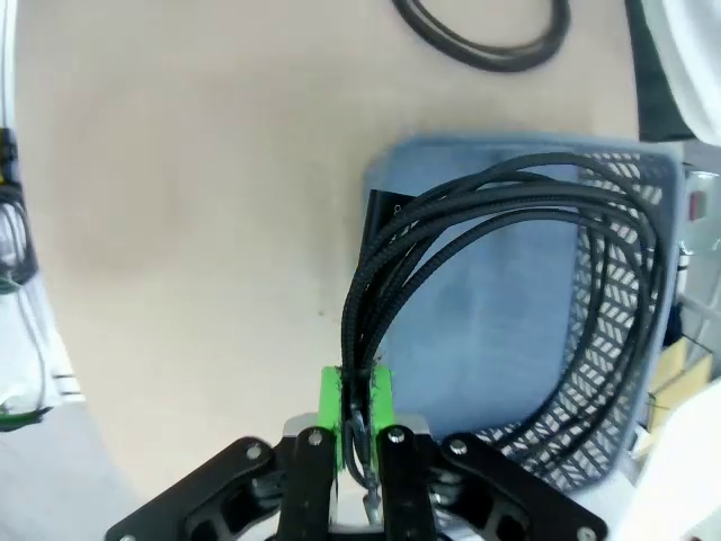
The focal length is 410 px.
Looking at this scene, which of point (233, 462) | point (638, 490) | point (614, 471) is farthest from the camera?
point (638, 490)

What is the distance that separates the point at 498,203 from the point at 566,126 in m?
0.263

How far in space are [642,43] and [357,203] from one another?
37.6 centimetres

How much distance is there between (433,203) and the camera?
0.128 metres

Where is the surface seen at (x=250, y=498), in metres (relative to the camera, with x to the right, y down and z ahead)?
(-0.028, 0.056, 0.091)

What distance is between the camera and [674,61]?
28.4cm

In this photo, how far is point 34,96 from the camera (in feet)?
0.813

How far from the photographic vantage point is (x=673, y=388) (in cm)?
136.4

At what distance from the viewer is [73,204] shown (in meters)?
0.286

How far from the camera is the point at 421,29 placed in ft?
0.894

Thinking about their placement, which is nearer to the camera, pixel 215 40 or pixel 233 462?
pixel 233 462

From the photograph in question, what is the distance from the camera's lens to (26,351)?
1.428 ft

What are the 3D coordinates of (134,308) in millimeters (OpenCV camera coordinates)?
(-201, 25, 322)

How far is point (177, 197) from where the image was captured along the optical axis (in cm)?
29.9

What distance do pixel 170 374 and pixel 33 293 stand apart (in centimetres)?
27.6

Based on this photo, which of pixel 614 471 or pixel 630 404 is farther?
pixel 614 471

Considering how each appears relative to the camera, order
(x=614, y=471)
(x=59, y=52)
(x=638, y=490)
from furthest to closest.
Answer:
(x=638, y=490), (x=614, y=471), (x=59, y=52)

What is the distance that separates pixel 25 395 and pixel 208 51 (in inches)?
22.28

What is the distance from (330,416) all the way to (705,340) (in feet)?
7.272

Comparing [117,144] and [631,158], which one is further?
[117,144]

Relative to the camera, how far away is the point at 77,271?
303 millimetres

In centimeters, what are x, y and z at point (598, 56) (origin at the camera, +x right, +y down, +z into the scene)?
(22.7, -21.3, 30.0)

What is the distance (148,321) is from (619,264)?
410 mm
